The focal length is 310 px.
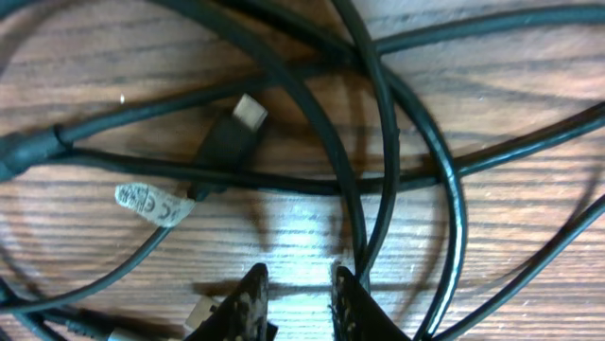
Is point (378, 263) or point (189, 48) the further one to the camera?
point (378, 263)

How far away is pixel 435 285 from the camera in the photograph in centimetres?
11.0

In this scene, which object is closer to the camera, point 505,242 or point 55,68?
point 55,68

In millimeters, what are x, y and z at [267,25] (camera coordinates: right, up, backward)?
(-8, 35, -73)

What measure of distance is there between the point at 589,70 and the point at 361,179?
6.3cm

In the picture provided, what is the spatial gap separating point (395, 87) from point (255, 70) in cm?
3.6

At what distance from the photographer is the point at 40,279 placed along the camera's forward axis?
0.364ft

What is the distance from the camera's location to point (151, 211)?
8.3 centimetres

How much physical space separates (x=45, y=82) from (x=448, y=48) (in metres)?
0.104

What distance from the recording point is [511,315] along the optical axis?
11.6 cm

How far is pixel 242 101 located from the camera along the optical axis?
80mm

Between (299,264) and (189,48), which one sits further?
(299,264)

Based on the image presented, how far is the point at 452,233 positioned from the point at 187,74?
0.090 m

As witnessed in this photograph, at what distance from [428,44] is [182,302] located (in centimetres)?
11.8

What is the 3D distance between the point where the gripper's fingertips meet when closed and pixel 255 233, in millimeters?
21

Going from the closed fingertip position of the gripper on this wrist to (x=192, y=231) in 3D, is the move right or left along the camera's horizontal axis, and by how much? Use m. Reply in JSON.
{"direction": "left", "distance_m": 0.036}

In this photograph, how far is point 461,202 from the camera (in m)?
0.091

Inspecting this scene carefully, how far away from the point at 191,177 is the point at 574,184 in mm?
112

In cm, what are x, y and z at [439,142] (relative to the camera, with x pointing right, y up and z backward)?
(3.7, 0.8, -8.3)

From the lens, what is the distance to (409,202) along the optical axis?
0.095 meters

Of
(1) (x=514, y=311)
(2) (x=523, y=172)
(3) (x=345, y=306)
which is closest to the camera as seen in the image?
(3) (x=345, y=306)

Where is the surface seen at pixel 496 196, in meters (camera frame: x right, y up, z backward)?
(0.059, -0.008, -0.094)

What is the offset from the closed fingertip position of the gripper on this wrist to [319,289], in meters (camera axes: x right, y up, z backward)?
(0.007, -0.009, -0.016)

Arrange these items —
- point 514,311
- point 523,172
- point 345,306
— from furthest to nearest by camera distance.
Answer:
point 514,311, point 523,172, point 345,306

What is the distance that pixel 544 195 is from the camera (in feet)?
0.305

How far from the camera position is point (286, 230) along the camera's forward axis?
0.329ft

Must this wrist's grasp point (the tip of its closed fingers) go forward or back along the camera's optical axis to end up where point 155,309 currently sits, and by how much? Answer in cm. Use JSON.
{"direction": "forward", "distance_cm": 2.2}
